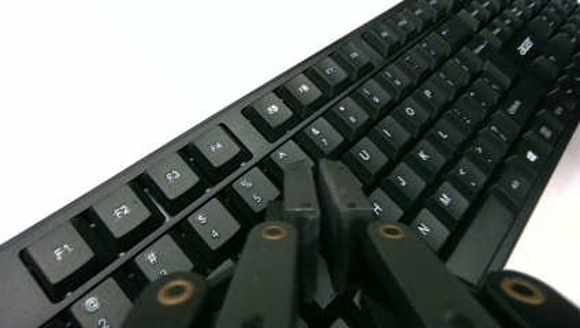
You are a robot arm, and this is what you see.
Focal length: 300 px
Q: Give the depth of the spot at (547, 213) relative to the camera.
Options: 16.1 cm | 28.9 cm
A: 16.1 cm
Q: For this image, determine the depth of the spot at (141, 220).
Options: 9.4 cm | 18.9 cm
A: 9.4 cm
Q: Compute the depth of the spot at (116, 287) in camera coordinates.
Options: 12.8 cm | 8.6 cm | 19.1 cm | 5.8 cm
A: 8.6 cm
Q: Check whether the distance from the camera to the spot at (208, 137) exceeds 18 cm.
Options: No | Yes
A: No
